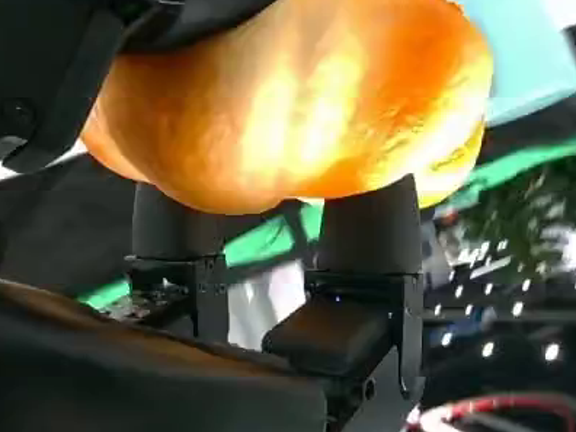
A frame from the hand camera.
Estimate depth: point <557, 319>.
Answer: 16.4 feet.
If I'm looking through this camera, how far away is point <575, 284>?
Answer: About 16.1 feet from the camera.
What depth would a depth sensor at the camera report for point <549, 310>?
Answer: The camera is 16.5 feet from point <549, 310>.
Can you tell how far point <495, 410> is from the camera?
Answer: Maybe 17.0 feet.
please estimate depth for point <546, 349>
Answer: Close to 16.5 feet.
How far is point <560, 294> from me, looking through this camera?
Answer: That's 16.3 feet.
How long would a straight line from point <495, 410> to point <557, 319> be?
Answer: Straight line: 3.5 feet.
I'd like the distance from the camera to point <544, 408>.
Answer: Its depth is about 16.1 feet.
